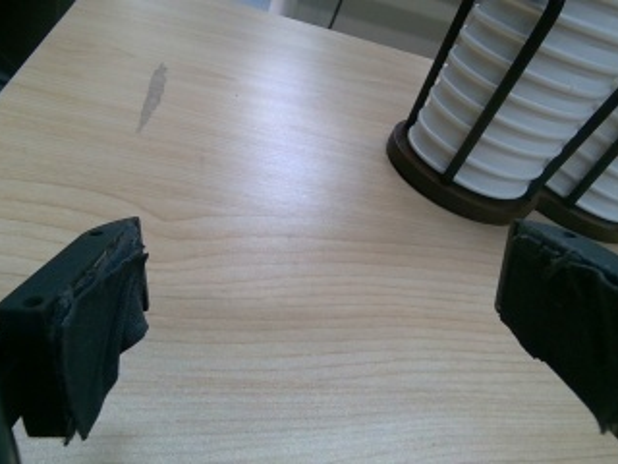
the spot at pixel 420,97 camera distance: 29.2 cm
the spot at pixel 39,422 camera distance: 6.6 cm
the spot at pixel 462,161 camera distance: 25.3 cm
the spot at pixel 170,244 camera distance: 17.2 cm
